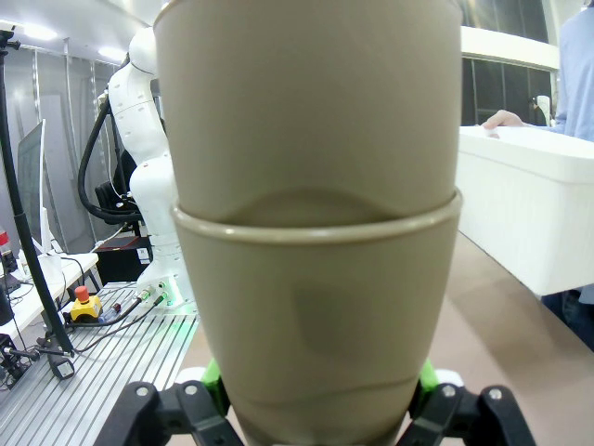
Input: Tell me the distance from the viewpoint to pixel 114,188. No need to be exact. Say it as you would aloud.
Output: one hundred four inches
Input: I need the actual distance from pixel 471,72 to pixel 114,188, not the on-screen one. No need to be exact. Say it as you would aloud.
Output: two hundred fifty-two inches
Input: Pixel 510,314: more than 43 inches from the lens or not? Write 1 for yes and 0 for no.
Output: 0
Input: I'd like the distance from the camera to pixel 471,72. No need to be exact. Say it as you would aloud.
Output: two hundred thirteen inches
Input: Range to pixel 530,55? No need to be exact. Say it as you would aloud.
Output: one hundred ninety-one inches
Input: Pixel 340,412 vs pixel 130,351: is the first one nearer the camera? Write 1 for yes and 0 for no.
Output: 1
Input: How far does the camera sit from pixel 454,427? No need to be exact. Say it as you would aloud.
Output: three inches
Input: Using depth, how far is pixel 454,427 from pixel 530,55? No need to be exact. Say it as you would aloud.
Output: three hundred one inches
